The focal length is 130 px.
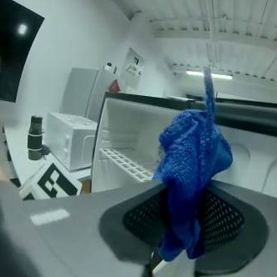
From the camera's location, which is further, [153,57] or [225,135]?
[153,57]

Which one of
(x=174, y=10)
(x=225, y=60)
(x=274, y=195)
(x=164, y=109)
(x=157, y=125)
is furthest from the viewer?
(x=225, y=60)

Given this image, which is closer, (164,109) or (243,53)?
(164,109)

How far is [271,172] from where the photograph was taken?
81 mm

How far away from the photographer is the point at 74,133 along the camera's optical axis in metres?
0.707

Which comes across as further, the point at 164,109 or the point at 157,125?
the point at 157,125

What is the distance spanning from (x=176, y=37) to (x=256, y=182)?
2.721 meters

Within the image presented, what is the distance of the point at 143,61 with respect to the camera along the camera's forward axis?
222.5 cm

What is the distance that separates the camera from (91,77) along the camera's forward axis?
131.8 cm

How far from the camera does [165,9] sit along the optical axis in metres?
1.435

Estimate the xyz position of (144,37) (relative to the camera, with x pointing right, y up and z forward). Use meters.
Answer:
(-0.020, 1.895, 2.024)

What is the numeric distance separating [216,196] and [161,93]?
152.64 inches

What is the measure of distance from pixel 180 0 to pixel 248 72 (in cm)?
245.8

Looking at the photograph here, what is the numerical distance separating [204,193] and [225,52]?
10.020ft

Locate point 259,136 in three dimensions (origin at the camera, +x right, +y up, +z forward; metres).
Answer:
(0.122, -0.003, 0.092)

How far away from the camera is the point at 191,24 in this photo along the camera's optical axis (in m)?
1.536

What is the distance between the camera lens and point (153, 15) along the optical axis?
168.1cm

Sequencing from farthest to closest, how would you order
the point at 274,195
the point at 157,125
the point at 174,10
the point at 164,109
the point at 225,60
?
the point at 225,60 > the point at 174,10 > the point at 157,125 > the point at 164,109 > the point at 274,195

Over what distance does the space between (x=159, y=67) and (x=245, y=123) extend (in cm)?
360.3

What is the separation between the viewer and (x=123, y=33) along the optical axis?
179.6 cm

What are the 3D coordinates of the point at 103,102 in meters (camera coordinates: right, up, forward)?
(-0.142, 0.135, 0.500)

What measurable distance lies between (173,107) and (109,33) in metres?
2.143

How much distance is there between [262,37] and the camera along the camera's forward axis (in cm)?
92.9
